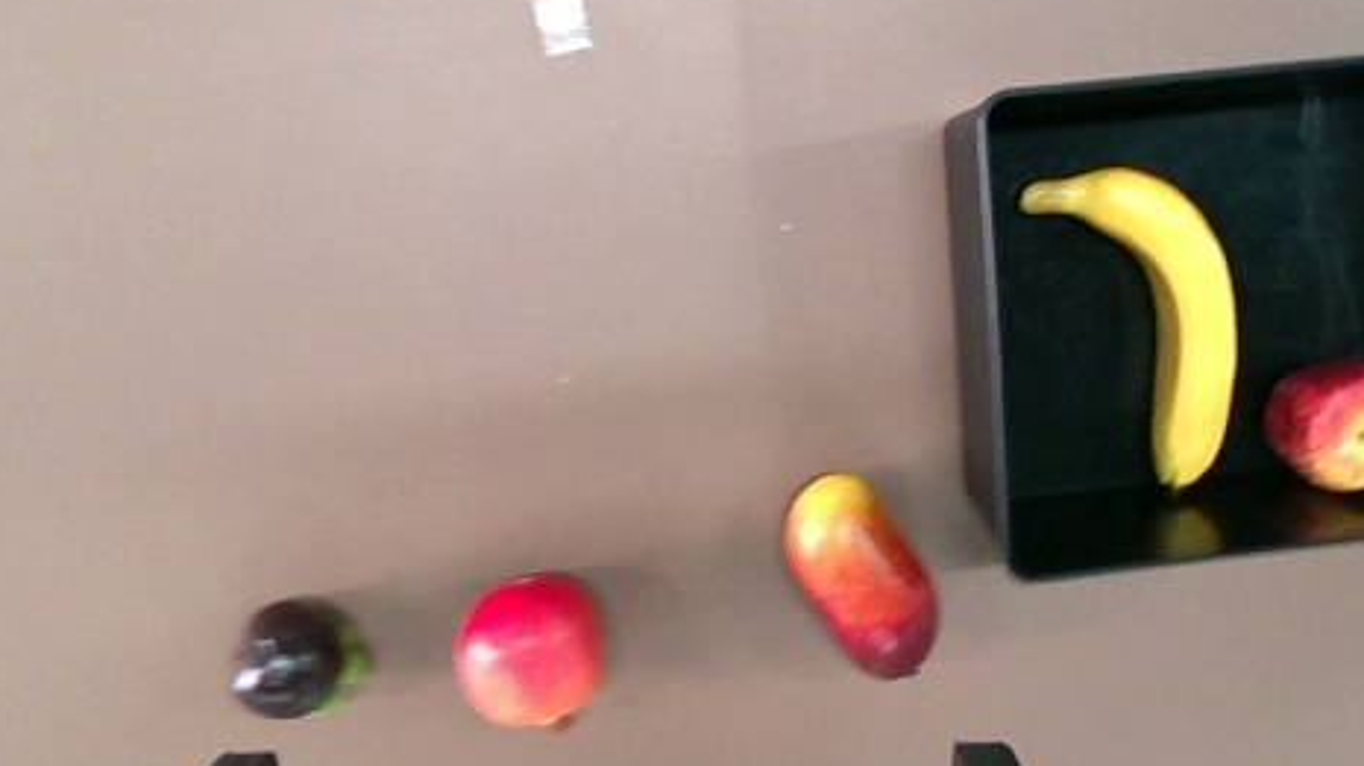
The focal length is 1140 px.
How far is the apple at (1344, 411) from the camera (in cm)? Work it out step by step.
True span ≈ 7.2 cm
Opposite edges: (1344, 359), (1344, 491)
Span in the image = 491 − 359 = 132 px
Depth = focal length × true span ÷ span in the image = 1140 × 7.2 ÷ 132 = 62.2 cm
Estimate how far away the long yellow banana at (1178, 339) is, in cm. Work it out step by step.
True span ≈ 16.3 cm
Opposite edges: (1094, 172), (1225, 431)
Span in the image = √((1225 − 1094)² + (431 − 172)²) = 290 px
Depth = focal length × true span ÷ span in the image = 1140 × 16.3 ÷ 290 = 64.1 cm
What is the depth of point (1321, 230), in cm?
63.9
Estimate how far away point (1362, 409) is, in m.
0.600
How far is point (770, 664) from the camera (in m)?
0.672
